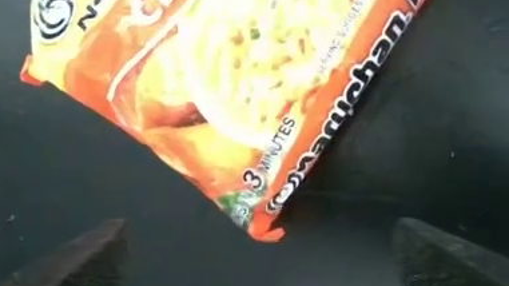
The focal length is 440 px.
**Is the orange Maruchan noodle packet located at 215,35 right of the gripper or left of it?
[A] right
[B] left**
B

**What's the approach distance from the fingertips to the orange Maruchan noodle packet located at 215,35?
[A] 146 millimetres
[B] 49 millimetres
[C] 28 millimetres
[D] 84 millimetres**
C

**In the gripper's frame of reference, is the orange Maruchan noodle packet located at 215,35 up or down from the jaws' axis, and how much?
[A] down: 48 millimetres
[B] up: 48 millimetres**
B

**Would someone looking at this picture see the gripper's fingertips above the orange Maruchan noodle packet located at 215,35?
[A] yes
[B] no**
B

